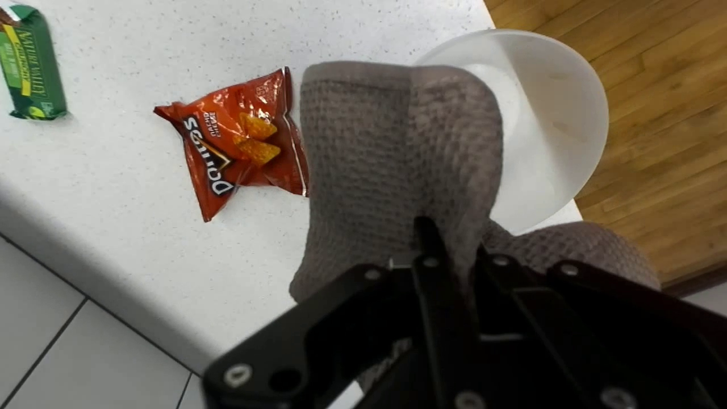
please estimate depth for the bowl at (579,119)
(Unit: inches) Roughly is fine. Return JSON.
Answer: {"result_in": 15}
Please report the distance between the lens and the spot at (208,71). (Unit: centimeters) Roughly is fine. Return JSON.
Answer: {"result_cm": 42}
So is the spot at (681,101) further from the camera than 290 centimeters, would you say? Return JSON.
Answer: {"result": false}
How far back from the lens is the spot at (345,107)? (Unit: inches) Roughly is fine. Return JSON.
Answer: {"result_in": 7}
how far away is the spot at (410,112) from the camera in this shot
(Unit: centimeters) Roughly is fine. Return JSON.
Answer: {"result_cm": 15}
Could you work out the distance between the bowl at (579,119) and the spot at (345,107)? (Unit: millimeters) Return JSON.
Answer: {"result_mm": 288}
